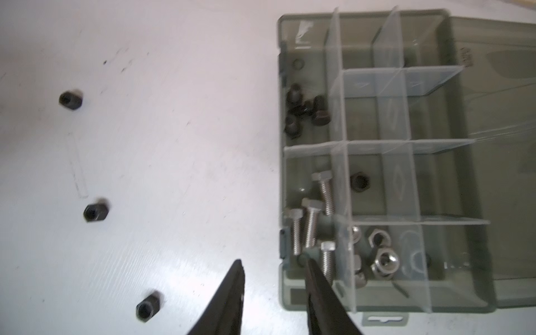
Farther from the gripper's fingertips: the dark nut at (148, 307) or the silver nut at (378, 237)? dark nut
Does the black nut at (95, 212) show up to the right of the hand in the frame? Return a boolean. false
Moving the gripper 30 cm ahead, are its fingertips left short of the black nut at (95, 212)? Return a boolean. false
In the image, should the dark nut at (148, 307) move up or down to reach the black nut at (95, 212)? up
